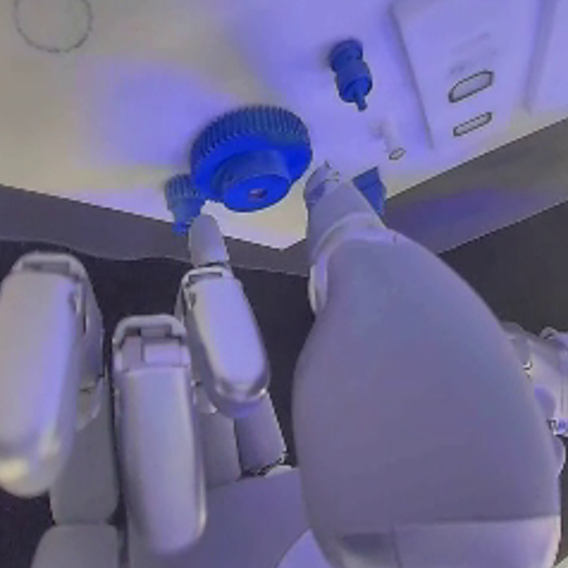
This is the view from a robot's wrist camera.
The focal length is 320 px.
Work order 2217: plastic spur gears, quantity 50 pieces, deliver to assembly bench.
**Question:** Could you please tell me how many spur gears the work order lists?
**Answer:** 50 pieces.

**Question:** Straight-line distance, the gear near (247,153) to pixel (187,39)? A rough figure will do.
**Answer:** ~5 cm.

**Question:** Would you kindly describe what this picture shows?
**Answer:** A pale robotic hand reaches toward a toothed wheel on a light surface, with a few smaller parts nearby.

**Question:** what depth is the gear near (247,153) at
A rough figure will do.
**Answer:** ~14 cm.

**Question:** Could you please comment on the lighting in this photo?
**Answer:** The scene has a strong blue-purple tint, with the pale surface brightly lit and the background dark.

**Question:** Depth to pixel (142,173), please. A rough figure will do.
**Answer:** ~15 cm.

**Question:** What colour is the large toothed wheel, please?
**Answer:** Blue.

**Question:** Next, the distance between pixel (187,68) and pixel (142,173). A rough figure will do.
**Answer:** ~6 cm.

